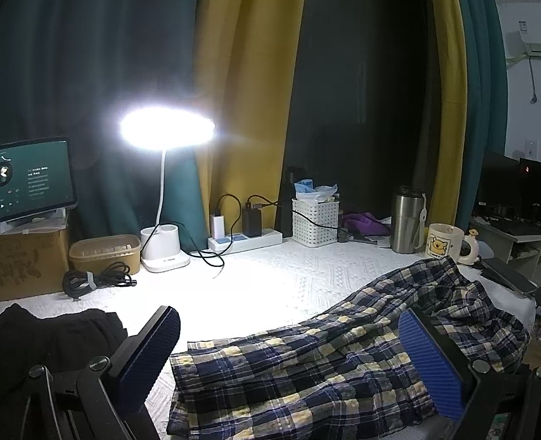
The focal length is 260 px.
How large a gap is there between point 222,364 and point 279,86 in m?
0.580

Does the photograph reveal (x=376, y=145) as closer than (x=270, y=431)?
No

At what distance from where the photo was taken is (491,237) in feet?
3.062

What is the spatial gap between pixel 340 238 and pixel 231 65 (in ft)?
1.747

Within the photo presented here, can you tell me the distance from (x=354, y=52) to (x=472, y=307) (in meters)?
0.772

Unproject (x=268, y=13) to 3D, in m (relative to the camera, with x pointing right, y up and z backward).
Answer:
(-0.016, 0.490, -0.471)

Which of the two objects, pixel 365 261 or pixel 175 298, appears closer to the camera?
pixel 175 298

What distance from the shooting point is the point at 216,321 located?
360mm

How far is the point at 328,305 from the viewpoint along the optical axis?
1.346 feet

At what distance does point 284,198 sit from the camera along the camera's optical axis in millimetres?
715

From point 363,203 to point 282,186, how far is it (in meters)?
0.295

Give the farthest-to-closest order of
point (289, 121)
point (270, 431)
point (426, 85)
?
point (426, 85), point (289, 121), point (270, 431)

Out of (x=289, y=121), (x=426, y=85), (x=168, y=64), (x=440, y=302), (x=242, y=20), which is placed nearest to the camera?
(x=440, y=302)

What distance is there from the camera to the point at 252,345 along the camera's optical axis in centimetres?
24.9

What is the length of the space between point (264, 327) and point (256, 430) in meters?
0.205

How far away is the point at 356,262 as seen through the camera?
57.1cm

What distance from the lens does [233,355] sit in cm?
23.1

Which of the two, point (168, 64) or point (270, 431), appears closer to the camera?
point (270, 431)

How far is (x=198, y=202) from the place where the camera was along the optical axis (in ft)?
1.897

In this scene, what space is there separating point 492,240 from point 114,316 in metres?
1.473

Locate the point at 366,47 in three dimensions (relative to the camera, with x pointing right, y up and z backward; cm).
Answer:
(30.2, 57.7, -67.7)

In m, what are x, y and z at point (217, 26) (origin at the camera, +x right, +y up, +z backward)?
(-0.113, 0.384, -0.402)

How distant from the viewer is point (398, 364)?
22.4cm
